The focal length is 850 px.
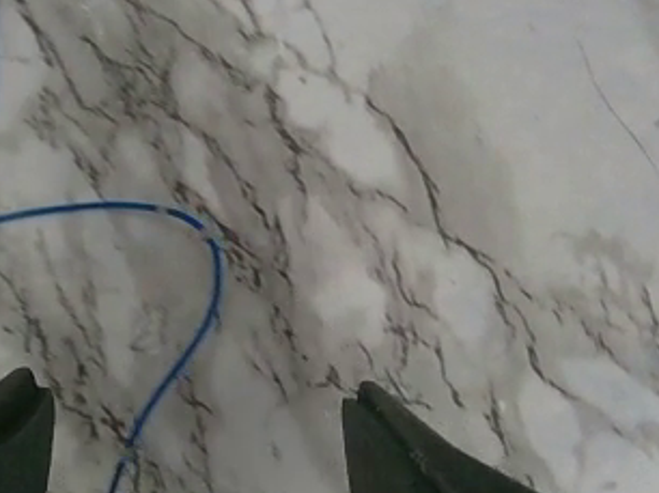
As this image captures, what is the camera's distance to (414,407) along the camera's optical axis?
199 millimetres

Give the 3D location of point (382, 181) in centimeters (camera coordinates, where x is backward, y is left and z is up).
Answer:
(-19.3, -1.1, 1.4)

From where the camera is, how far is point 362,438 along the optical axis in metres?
0.131

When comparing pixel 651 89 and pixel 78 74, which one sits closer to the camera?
pixel 78 74

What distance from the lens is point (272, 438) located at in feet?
0.637

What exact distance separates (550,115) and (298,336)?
0.248 ft

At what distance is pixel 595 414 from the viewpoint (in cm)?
20.7

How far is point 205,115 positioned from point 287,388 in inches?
2.54

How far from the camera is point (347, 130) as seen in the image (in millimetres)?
191

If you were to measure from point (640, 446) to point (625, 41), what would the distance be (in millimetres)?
95

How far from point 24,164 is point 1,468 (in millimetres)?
85

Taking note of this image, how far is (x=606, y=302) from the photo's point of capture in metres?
0.205

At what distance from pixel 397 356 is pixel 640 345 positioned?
0.191ft

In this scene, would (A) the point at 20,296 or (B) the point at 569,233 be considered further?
(B) the point at 569,233

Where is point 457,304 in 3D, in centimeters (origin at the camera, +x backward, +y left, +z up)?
(-19.9, -2.9, -1.4)

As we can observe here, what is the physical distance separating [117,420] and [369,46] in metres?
0.101

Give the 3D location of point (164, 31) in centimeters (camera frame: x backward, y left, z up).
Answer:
(-18.2, 3.6, 4.6)

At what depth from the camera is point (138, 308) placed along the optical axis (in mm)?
186

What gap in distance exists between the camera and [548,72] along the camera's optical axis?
0.197m

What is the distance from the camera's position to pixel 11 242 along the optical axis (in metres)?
0.180
